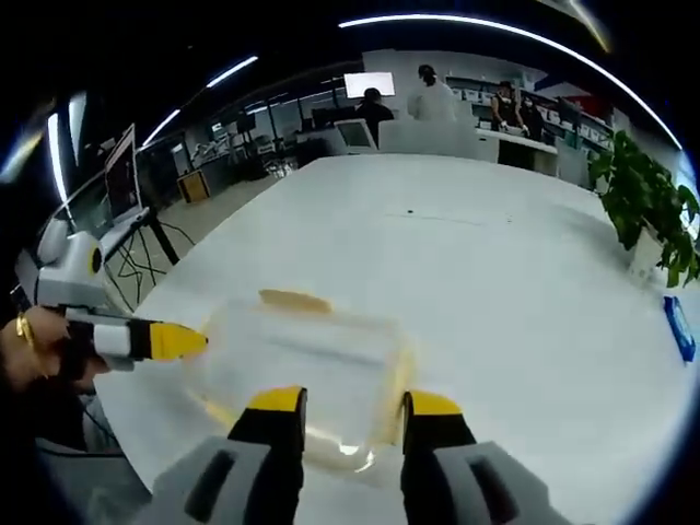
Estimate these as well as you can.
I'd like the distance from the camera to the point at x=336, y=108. 313.9 centimetres
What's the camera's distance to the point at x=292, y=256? 36.8 centimetres
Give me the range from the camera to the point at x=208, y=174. 325.7 centimetres
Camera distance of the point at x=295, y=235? 42.1 centimetres
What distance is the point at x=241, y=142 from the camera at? 355.7 centimetres
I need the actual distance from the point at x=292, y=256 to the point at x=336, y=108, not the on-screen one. 399.6 centimetres
